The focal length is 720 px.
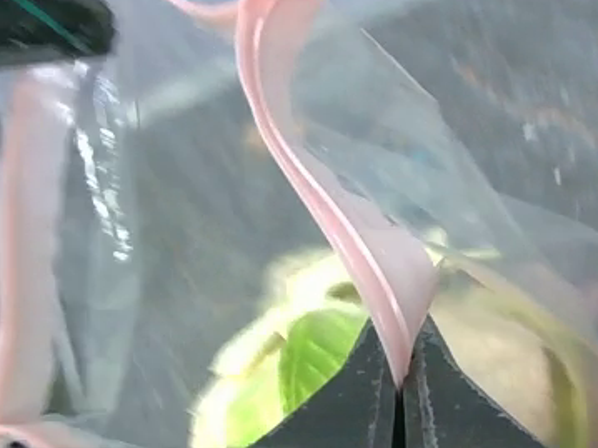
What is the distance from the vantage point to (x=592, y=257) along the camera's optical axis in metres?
0.49

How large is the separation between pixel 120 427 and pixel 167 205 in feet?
0.58

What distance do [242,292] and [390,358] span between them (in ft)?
1.39

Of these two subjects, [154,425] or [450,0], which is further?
[450,0]

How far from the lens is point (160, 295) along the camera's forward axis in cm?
54.1

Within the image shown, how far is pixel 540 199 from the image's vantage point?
522 millimetres

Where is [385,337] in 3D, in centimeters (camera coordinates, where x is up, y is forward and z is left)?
(-1.9, 12.1, -1.5)

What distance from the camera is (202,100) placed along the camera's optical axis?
2.051 ft

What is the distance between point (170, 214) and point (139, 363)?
12.4 centimetres

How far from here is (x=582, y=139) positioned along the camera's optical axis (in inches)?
21.33

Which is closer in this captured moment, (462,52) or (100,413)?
(100,413)

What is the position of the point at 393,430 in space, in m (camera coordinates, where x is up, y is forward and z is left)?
(-0.026, 0.088, -0.012)

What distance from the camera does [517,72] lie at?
1.938 ft

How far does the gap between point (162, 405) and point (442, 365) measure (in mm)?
411

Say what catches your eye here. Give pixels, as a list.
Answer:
- zipper strip [370, 265]

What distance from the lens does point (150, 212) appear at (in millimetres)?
584

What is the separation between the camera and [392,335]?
0.12 m

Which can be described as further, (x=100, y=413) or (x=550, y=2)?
(x=550, y=2)
